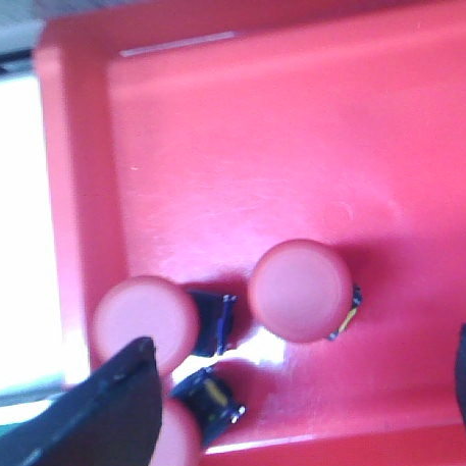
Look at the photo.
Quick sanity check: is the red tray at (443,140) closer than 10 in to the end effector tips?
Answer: Yes.
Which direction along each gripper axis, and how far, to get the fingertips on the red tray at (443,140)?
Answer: Right 2.7 in, up 1.0 in and forward 6.4 in.
